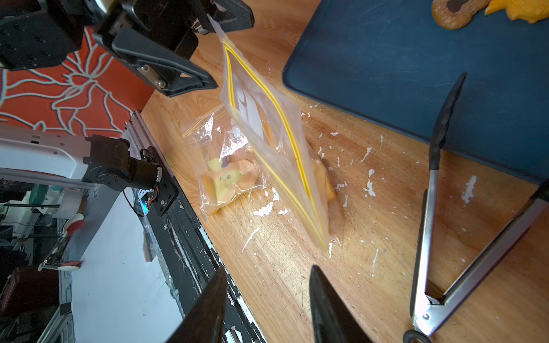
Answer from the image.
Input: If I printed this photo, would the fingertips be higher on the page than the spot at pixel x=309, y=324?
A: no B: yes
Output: B
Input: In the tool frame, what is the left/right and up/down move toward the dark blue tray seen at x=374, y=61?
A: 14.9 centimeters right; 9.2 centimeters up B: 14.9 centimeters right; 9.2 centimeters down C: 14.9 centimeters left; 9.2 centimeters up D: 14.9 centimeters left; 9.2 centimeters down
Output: A
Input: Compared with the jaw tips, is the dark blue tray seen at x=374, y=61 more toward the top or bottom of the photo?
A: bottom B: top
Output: B
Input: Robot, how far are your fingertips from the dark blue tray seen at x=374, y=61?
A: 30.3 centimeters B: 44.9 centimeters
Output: A
